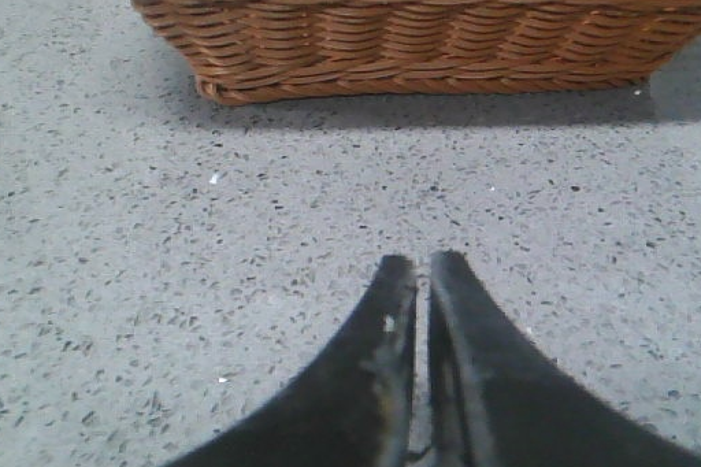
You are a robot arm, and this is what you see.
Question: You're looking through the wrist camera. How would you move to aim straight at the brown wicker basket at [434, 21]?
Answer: right 6 mm, then up 33 mm

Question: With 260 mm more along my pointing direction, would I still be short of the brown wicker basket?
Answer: no

